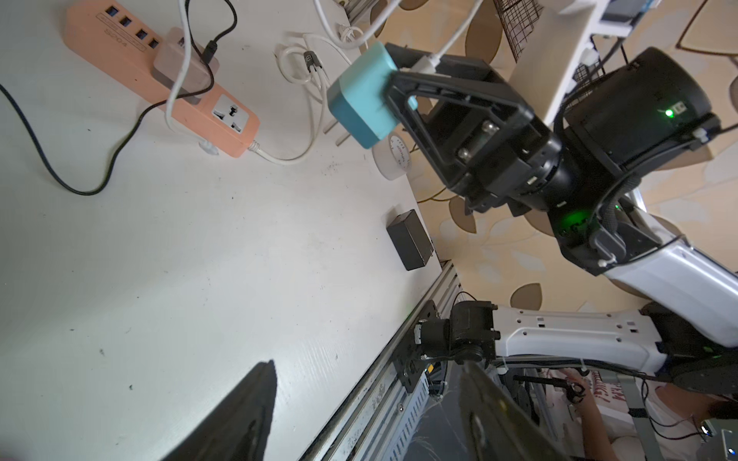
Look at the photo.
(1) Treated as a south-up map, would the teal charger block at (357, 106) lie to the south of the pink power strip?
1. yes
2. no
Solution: 2
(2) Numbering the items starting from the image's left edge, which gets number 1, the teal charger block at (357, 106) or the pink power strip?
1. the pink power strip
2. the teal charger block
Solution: 1
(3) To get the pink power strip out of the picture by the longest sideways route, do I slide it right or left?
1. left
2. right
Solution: 2
